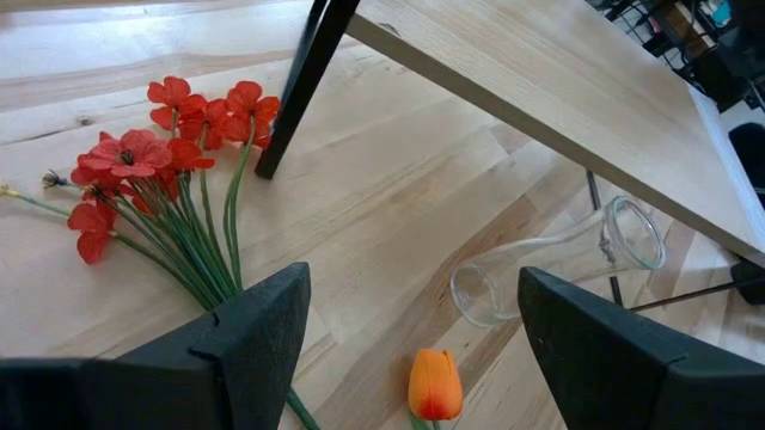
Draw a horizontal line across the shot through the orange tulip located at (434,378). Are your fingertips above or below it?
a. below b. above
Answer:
b
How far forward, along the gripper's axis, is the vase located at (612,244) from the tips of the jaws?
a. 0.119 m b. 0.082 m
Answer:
a
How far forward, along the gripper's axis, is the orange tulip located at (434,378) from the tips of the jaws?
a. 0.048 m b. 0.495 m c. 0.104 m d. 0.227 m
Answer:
c
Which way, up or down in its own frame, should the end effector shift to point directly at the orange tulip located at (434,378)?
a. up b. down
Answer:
b
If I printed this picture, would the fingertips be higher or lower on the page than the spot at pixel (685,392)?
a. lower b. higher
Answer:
b
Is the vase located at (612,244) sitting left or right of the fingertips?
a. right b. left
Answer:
a
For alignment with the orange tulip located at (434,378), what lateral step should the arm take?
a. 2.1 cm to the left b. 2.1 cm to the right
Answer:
b
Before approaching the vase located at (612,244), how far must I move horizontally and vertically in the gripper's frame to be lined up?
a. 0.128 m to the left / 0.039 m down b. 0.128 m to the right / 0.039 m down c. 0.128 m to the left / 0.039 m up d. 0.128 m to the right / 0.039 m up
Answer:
b
